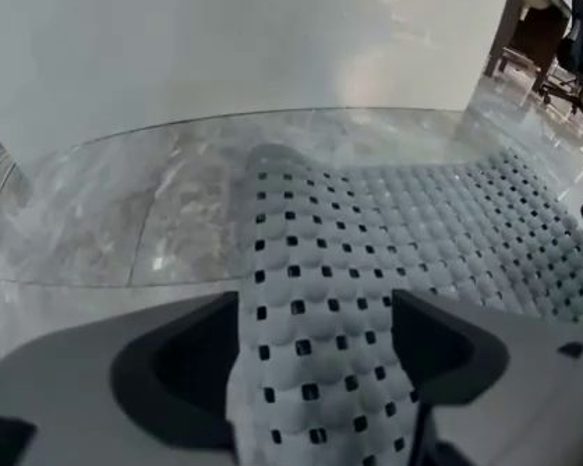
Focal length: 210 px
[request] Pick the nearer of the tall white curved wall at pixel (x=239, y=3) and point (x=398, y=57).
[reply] The tall white curved wall at pixel (x=239, y=3).
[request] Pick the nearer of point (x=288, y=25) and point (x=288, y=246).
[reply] Point (x=288, y=246).
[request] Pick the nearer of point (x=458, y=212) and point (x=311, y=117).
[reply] Point (x=458, y=212).
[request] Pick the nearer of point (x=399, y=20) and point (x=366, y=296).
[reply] Point (x=366, y=296).
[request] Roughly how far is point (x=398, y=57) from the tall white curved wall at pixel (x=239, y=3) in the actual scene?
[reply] About 32.8 cm.
